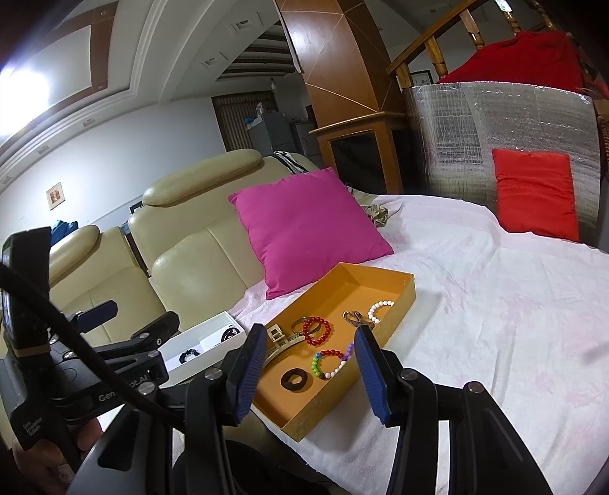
The real-world distance between point [129, 159] and point [282, 136] is approximately 2.95 metres.
The straight-line distance between point [271, 120] and point [145, 320] is 4.43 metres.
The depth at point [129, 159] is 2.76 metres.
The distance from point [339, 182] to point [209, 134] is 4.24 metres.
The difference in camera distance, point [271, 120] minus point [145, 320], is 3.22 metres.
Depth comparison of point [339, 182] and point [173, 136]: the farther is point [173, 136].
Measured from the camera, point [209, 134] is 3.70 metres away.
